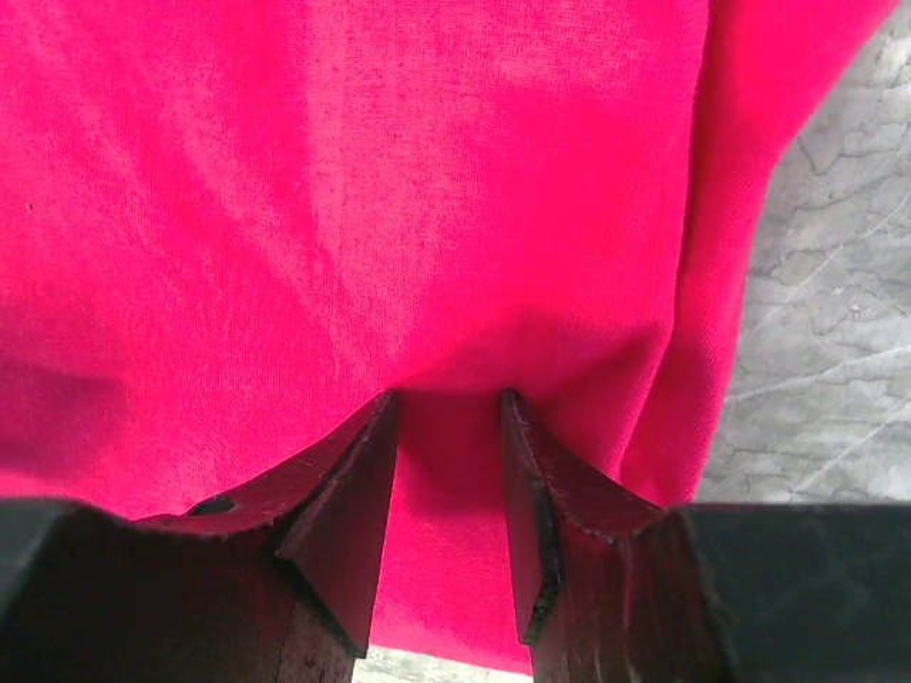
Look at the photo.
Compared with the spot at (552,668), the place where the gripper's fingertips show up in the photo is higher.
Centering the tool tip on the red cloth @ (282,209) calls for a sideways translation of 4.0 cm left.
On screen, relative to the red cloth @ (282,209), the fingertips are lower.
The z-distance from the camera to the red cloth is 13.7 cm.
